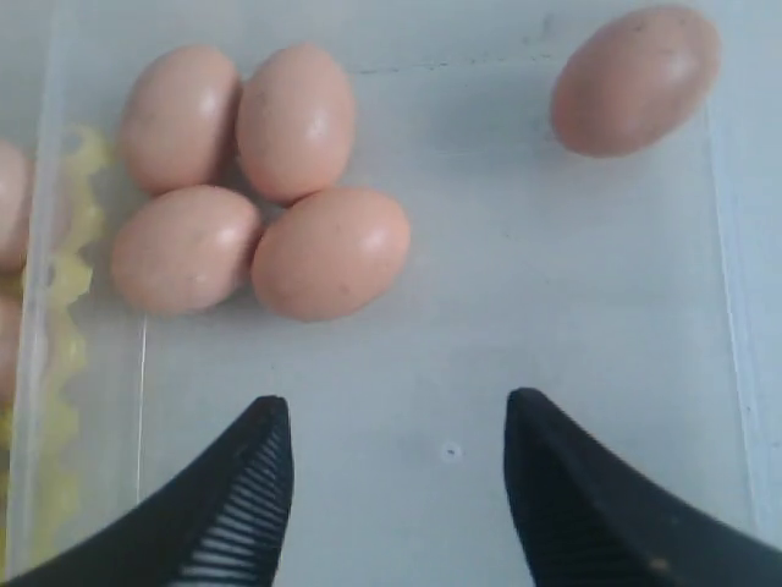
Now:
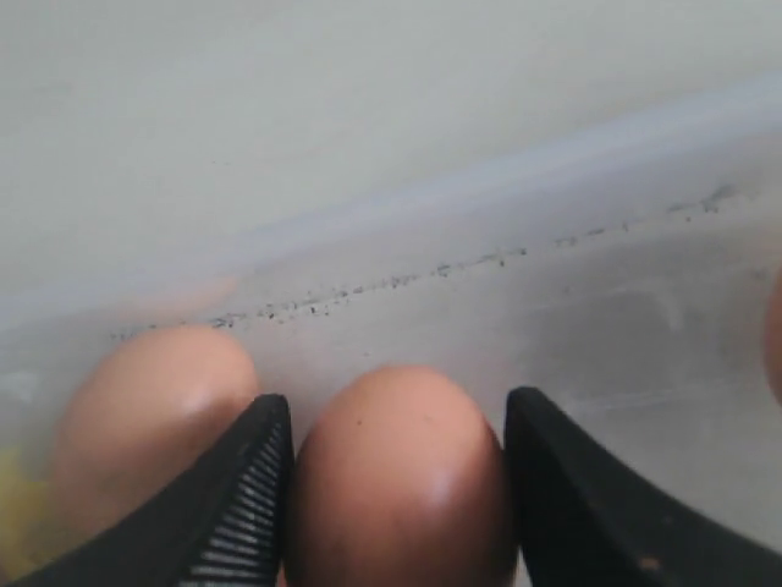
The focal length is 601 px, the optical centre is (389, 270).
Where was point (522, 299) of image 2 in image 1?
[442, 96]
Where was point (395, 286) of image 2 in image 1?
[368, 79]
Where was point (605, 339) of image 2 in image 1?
[483, 125]
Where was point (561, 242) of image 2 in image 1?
[471, 68]
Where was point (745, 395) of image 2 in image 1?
[550, 164]
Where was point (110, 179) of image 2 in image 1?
out of view
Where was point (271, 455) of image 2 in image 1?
on the gripper
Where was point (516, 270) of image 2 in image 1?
[442, 80]
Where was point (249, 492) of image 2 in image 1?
on the gripper
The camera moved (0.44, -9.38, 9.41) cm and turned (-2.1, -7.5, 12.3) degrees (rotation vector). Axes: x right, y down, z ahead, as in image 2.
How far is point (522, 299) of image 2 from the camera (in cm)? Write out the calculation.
Match in image 1: (442, 96)
Lens distortion: small
Corrected for the turn = (442, 96) rotated by (2.1, 7.5, -12.3) degrees = (481, 53)
Disparity in y = 53 - 299 = -246 px
Pixels from centre = 53 - 270 = -217 px
Depth = (focal length * move down - pixels from centre * move ahead) / disparity = (601 * (-9.38) - (-217) * 9.41) / (-246) = (-5637.38 - (-2041.97)) / (-246) = -3595.41 / (-246) = 14.6 cm
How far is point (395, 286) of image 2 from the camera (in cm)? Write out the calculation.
Match in image 1: (368, 79)
Lens distortion: small
Corrected for the turn = (368, 79) rotated by (2.1, 7.5, -12.3) degrees = (403, 55)
Disparity in y = 55 - 286 = -231 px
Pixels from centre = 55 - 270 = -215 px
Depth = (focal length * move down - pixels from centre * move ahead) / disparity = (601 * (-9.38) - (-215) * 9.41) / (-231) = (-5637.38 - (-2023.15)) / (-231) = -3614.23 / (-231) = 15.6 cm
